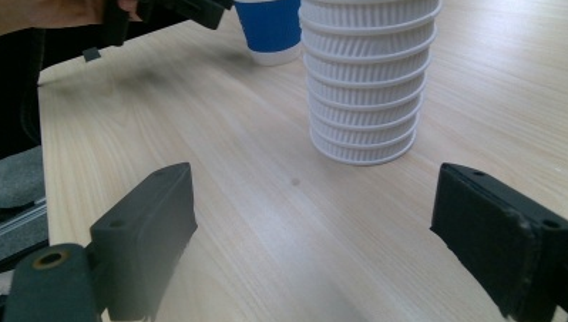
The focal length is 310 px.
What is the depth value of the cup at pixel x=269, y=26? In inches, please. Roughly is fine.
12 in
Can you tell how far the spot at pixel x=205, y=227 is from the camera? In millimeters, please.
189 mm
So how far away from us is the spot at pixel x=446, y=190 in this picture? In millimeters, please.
91 mm
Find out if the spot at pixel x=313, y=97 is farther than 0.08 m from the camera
yes
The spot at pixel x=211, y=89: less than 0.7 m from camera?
yes
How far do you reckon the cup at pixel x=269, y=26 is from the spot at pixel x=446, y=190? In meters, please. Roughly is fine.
0.26 m
